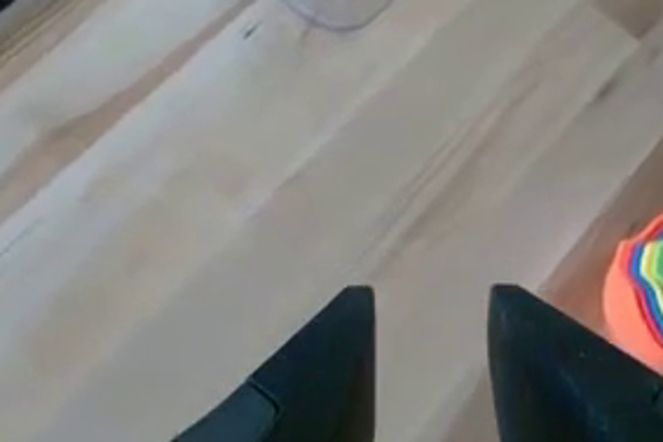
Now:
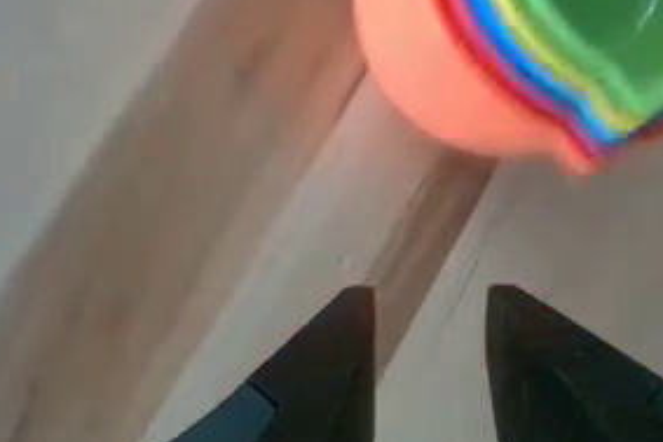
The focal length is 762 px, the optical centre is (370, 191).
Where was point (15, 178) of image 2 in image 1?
[534, 261]
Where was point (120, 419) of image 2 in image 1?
hidden
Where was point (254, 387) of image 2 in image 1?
on the gripper
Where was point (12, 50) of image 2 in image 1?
[537, 210]
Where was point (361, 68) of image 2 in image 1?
out of view
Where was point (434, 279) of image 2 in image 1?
out of view
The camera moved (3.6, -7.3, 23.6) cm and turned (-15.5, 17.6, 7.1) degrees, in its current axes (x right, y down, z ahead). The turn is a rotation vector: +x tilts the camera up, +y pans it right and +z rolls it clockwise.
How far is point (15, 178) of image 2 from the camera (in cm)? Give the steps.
Match in image 1: (534, 261)
Lens distortion: small
With the camera's turn undone = (534, 261) rotated by (15.5, -17.6, -7.1) degrees = (291, 46)
Disparity in x = 291 − 15 = 276 px
Pixels from centre = 291 − 370 = -79 px
Depth = (focal length × move right − pixels from centre × move ahead) ÷ disparity = (762 × 3.6 − (-79) × 23.6) ÷ 276 = (2743.2 − (-1864.4)) ÷ 276 = 4607.6 ÷ 276 = 16.7 cm
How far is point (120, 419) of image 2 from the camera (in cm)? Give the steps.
Match in image 1: hidden, so can't triangulate
Depth ≈ 16.8 cm
